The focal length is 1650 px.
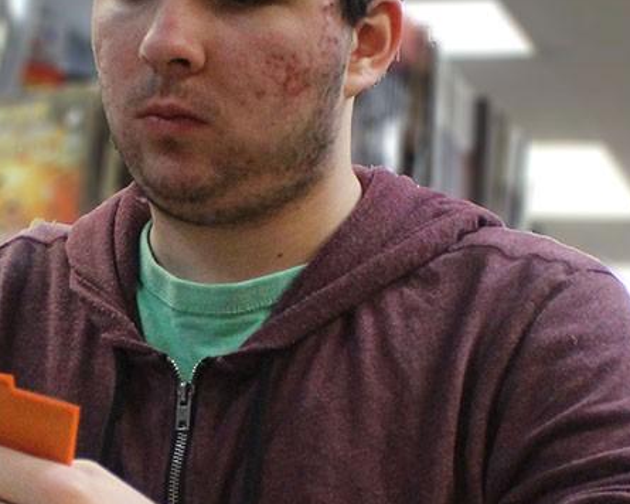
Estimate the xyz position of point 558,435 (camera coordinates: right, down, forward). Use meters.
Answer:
(0.17, 0.13, 1.20)

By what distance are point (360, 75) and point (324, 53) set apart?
0.36 feet

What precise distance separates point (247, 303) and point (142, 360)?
0.33 ft

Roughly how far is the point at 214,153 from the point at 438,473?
305mm

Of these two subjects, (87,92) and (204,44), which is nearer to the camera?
(204,44)

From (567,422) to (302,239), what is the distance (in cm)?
31

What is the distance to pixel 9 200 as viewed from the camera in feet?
10.4

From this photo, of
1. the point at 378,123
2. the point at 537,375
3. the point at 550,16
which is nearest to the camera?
the point at 537,375

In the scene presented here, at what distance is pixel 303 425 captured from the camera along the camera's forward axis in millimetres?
1271

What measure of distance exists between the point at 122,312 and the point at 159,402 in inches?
3.3

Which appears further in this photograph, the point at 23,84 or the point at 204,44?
the point at 23,84

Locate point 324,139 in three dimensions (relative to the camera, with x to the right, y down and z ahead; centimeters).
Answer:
(1, -9, 139)

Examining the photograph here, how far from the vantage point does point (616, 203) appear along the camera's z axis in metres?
8.33

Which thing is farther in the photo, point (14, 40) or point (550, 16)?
point (550, 16)

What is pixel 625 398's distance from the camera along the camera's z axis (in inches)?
46.9

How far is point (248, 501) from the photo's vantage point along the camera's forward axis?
1.26 meters

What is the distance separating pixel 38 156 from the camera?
3067 mm

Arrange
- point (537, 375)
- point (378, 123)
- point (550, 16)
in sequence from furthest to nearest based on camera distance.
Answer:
point (550, 16) > point (378, 123) > point (537, 375)

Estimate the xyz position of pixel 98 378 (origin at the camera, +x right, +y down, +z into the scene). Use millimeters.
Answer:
(-177, 104, 1346)

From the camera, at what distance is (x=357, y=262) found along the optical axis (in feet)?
4.44

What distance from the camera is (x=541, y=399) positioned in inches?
48.4

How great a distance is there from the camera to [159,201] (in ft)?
4.39

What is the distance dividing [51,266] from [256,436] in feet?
0.96
